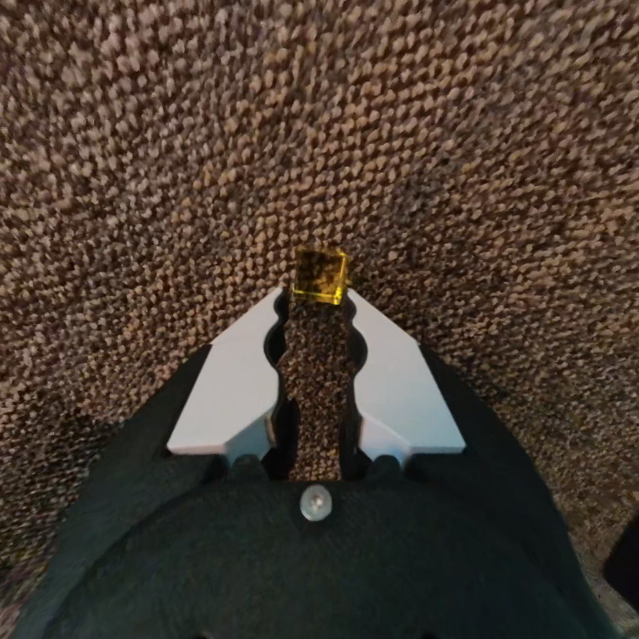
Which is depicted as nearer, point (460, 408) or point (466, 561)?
point (466, 561)

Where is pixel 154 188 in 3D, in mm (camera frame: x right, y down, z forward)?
(-81, -65, 132)

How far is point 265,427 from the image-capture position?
68 mm

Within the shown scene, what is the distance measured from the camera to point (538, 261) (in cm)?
15.9

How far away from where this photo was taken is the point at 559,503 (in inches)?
9.79

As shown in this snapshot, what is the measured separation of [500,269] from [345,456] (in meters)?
0.166

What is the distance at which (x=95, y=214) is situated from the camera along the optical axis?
0.135 metres

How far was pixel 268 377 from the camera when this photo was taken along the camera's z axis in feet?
0.268

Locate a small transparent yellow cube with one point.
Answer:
[319, 276]

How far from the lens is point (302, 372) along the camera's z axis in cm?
17.8

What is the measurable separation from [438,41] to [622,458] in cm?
33.7

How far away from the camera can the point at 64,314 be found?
154 mm

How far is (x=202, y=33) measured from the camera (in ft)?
0.366

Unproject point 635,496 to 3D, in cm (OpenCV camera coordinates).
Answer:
(29.6, 16.5, 25.1)

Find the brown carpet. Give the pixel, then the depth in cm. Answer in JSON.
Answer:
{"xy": [138, 138], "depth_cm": 12.4}

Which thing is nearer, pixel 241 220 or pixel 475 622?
pixel 475 622

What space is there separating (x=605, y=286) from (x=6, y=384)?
1.245 ft

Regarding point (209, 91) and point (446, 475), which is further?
point (209, 91)

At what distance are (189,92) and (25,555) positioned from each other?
1.232 feet
